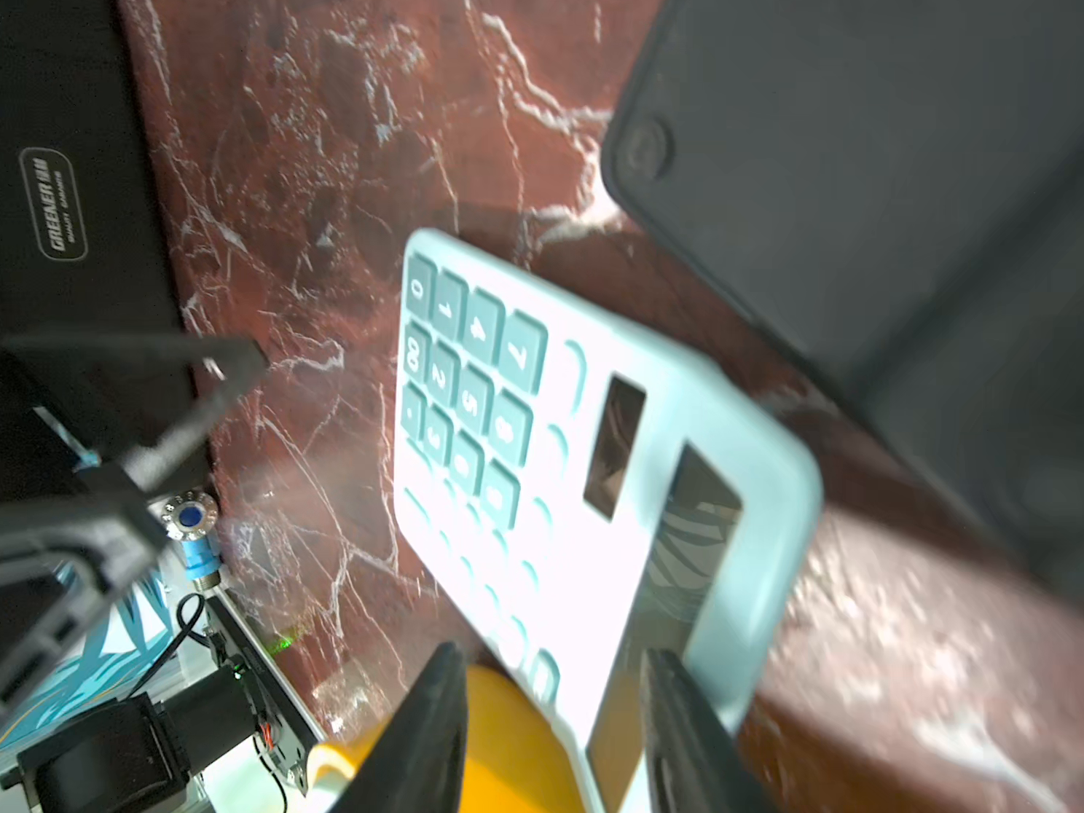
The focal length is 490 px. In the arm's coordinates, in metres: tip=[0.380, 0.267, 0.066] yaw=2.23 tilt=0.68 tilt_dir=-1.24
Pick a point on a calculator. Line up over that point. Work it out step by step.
Calculator: at (609, 498)
Spot straight below the gripper: (625, 600)
Offset right in the image ≈ -0.007 m
Offset up in the image ≈ 0.022 m
Image right, in the arm's axes = (cos(yaw), sin(yaw)) = (cos(2.23), sin(2.23)) = (-0.612, 0.790)
Image up, in the arm's axes = (-sin(yaw), cos(yaw)) = (-0.790, -0.612)
Move = offset right × image right + offset up × image up = -0.007 × (-0.612, 0.790) + 0.022 × (-0.790, -0.612) = (-0.013, -0.019) m
New position = tip + move = (0.380, 0.267) + (-0.013, -0.019) = (0.367, 0.248) m
Length of the move = √((-0.013)² + (-0.019)²) = 0.023 m
Lined up before moving (within 0.02 m)? 0.023 ≥ 0.02, so no
